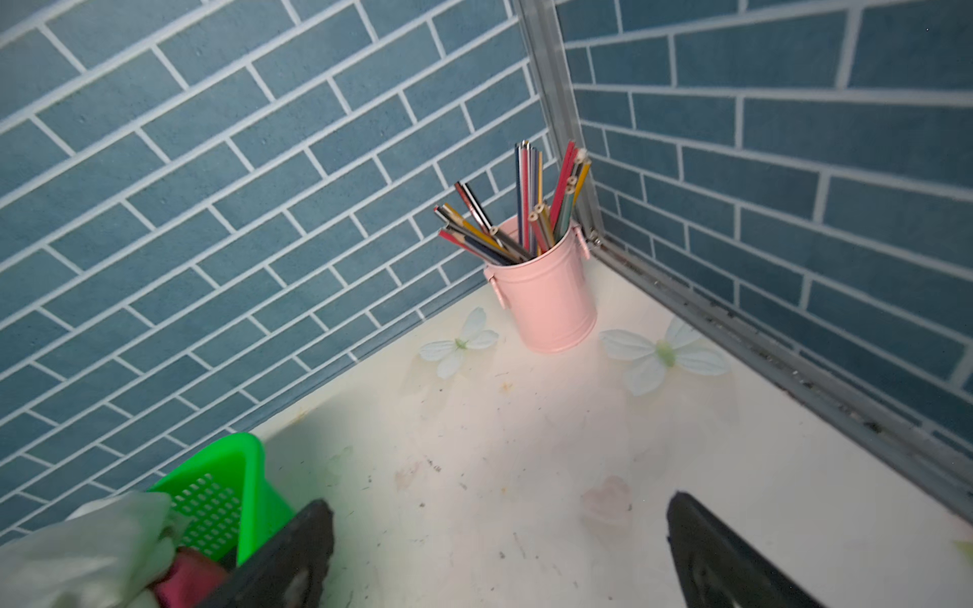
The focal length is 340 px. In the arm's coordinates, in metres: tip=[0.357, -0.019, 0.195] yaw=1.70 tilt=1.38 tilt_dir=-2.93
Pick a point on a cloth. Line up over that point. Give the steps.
Cloth: at (89, 562)
Where the gripper would land: below the picture
Error right in the picture: about -0.290 m
Error up in the picture: about 0.038 m
Picture right, in the arm's axes = (cos(yaw), sin(yaw)) = (cos(1.70), sin(1.70)) = (-0.129, 0.992)
Picture up, in the arm's axes = (-sin(yaw), cos(yaw)) = (-0.992, -0.129)
Move = error right * picture right + error up * picture up = -0.290 * (-0.129, 0.992) + 0.038 * (-0.992, -0.129) = (0.000, -0.293) m
Goal = tip + move = (0.357, -0.019) + (0.000, -0.293) = (0.357, -0.312) m
Distance to move = sqrt(0.000^2 + (-0.293)^2) = 0.293 m
Lined up before moving (within 0.02 m)? 0.293 >= 0.02, so no
